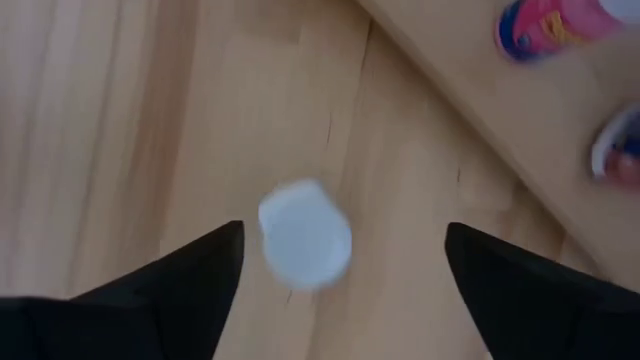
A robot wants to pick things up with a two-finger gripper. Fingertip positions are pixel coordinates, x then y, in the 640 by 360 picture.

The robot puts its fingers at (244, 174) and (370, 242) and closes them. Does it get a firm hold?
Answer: Yes

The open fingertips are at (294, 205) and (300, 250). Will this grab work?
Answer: No

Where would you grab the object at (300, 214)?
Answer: [[246, 249], [353, 205]]

